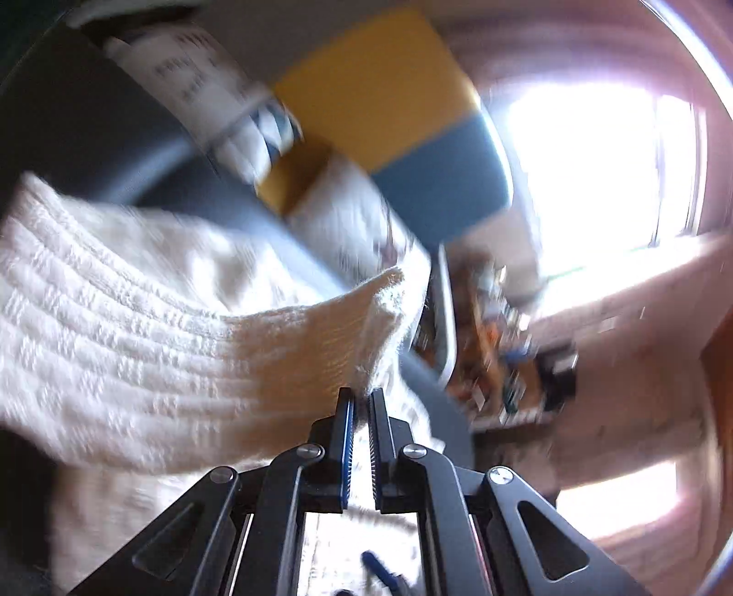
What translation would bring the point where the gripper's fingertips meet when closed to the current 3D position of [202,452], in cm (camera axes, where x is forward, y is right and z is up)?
(1.0, -9.6, -4.8)

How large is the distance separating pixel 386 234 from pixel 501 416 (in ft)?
5.224

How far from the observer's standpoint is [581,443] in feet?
6.769

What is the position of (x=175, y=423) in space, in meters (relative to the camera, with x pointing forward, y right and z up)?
(0.133, -0.109, -0.062)

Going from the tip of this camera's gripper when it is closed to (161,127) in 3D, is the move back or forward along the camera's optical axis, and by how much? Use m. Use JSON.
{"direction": "forward", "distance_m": 0.041}

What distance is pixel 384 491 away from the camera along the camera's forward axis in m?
0.065

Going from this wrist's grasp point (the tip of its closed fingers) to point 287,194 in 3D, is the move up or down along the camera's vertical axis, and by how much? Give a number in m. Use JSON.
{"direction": "up", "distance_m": 0.338}

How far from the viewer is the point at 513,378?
1775mm

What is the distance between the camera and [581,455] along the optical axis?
199.8 centimetres

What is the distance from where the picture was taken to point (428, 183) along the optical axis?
2.713 ft

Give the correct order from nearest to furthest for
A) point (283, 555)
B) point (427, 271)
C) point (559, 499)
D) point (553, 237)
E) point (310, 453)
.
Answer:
point (283, 555), point (310, 453), point (427, 271), point (553, 237), point (559, 499)

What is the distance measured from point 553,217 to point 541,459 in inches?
96.59

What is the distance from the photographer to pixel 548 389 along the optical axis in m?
2.213

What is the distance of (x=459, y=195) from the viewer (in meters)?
0.870

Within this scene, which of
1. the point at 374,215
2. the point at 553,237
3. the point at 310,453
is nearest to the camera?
the point at 310,453

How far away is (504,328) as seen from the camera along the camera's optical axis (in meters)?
1.400

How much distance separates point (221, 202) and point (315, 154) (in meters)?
0.612

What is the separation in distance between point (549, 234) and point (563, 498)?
103.08 inches

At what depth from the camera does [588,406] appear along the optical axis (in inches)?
84.75

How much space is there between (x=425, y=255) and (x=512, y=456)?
2632 millimetres

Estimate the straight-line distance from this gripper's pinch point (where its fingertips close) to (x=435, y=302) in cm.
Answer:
79.5

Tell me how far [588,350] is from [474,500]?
2884 millimetres

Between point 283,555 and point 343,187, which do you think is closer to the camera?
point 283,555

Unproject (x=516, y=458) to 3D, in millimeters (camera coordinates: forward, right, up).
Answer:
(2389, 1666, -1474)

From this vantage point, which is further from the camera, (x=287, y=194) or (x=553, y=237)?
(x=553, y=237)

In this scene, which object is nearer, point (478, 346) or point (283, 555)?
point (283, 555)

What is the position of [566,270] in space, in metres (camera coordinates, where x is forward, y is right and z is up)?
(1.469, 1.370, 0.323)
